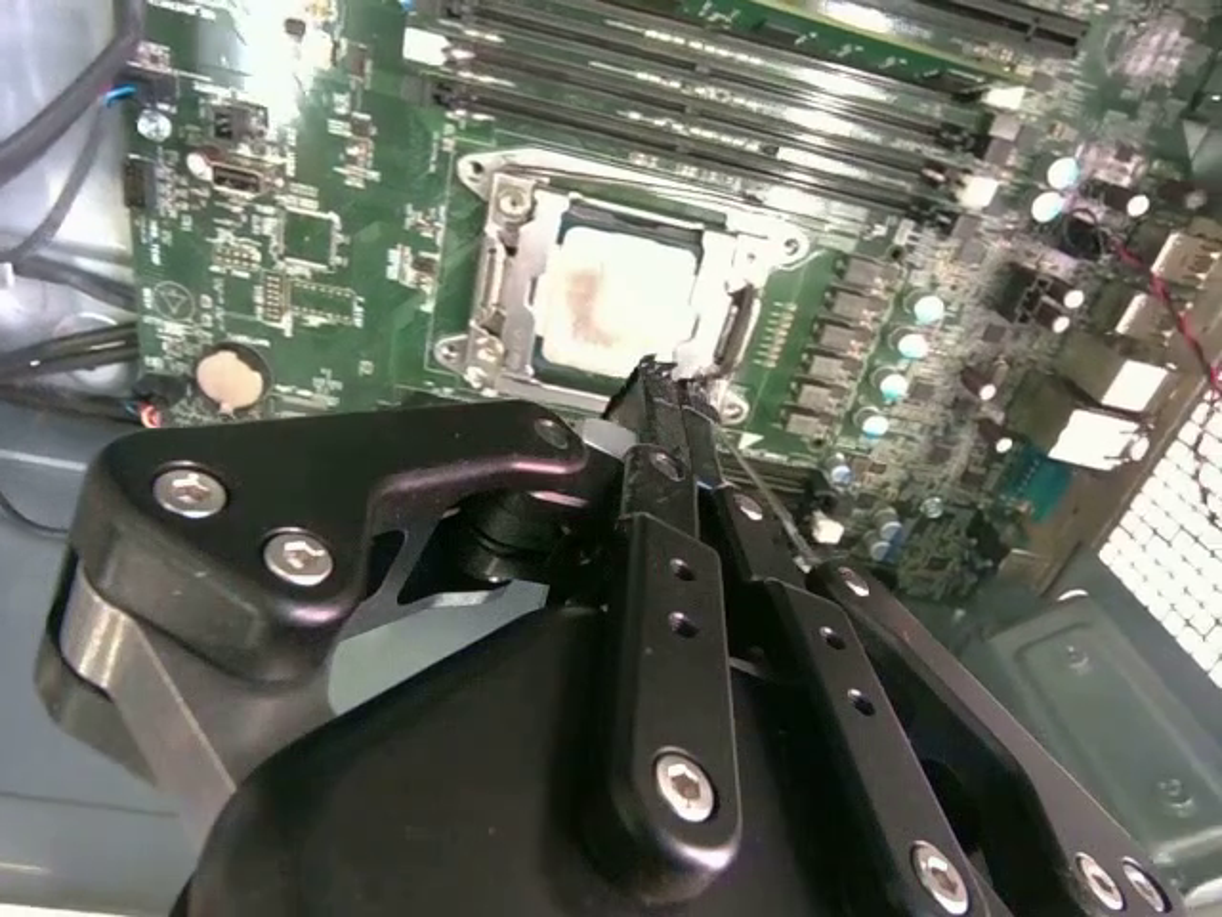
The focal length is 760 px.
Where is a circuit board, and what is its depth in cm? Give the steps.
Pixel: (850, 209)
Edges: (142, 298), (1194, 298)
Apparent size = 1194 - 142 = 1052 px
Physical size: about 31.3 cm
Depth = focal length * physical size / apparent size = 760 * 31.3 / 1052 = 22.6 cm
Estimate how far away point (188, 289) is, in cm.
22.8
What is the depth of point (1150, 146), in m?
0.211
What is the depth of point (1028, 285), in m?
0.221
